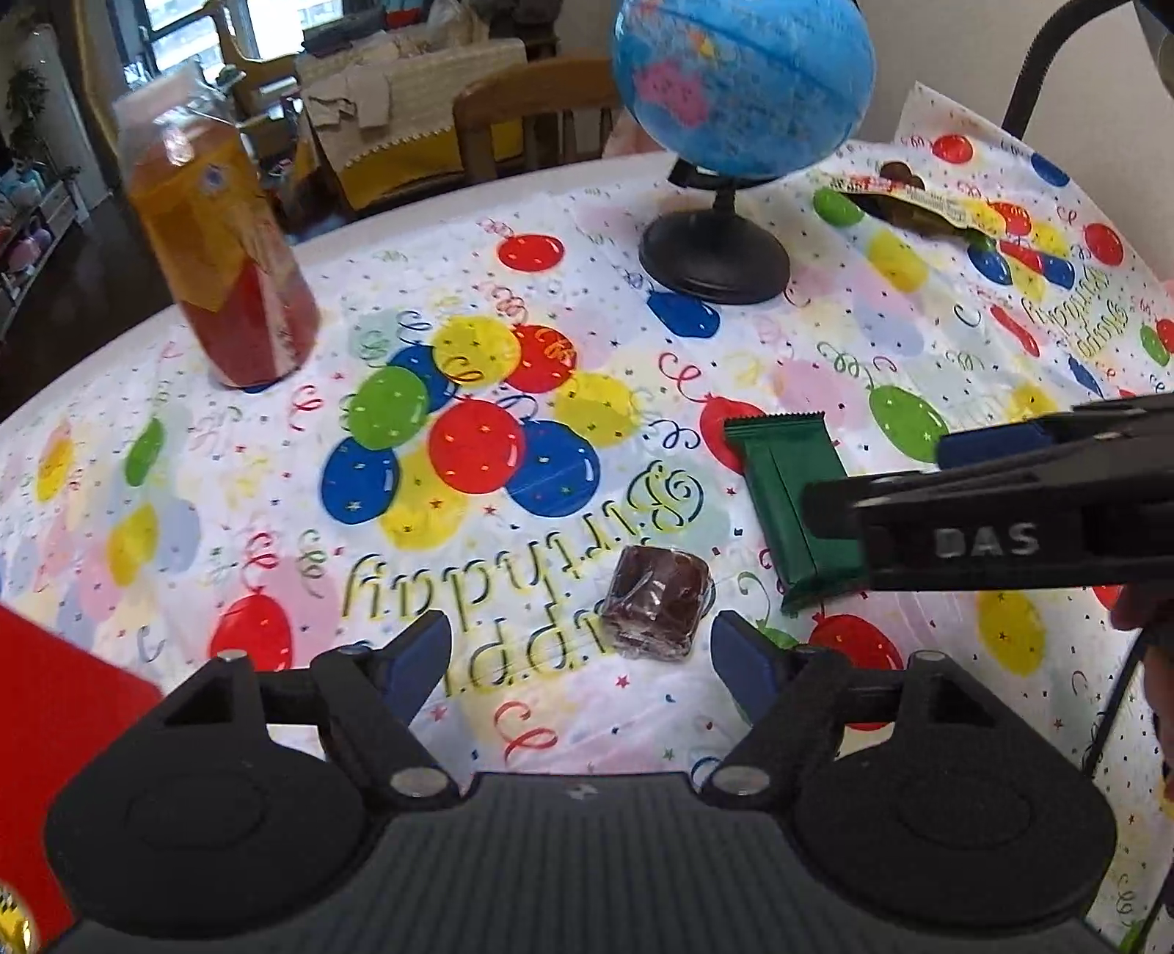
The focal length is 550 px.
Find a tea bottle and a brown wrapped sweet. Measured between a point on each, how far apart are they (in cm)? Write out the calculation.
Tea bottle: at (219, 257), depth ≈ 20.4 cm
Brown wrapped sweet: at (656, 601), depth ≈ 18.2 cm
Offset across the image ≈ 24.8 cm
Depth offset = 20.4 − 18.2 = 2.2 cm
Distance = √(offset across the image² + depth offset²) = √(24.8² + 2.2²) = 24.9 cm
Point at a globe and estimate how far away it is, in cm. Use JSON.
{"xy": [742, 80], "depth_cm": 17.6}
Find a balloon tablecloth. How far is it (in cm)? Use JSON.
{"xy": [513, 243], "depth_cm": 33.6}
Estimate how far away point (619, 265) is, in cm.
31.9
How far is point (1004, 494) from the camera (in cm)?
8.7
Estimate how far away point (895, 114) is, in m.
0.599
